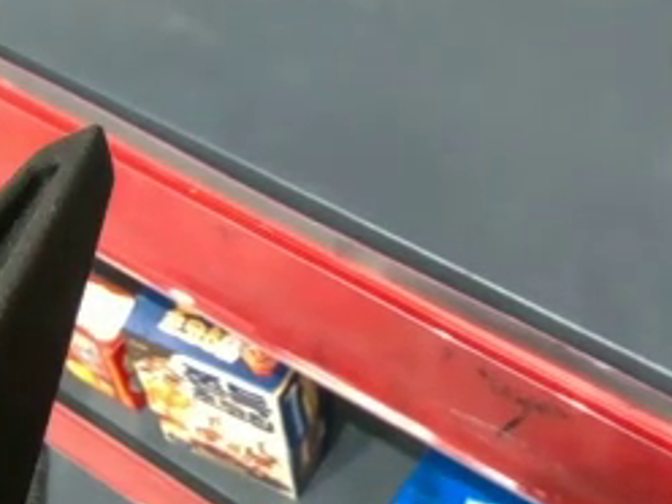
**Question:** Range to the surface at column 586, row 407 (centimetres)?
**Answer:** 24.8 cm.

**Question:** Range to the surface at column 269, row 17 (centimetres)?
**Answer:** 30.4 cm.

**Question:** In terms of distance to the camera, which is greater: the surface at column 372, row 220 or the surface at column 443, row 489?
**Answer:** The surface at column 443, row 489.

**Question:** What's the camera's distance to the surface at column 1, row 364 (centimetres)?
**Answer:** 8.8 cm.

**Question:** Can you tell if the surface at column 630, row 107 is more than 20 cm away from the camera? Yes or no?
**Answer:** Yes.

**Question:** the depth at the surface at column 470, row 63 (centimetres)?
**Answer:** 29.3 cm.

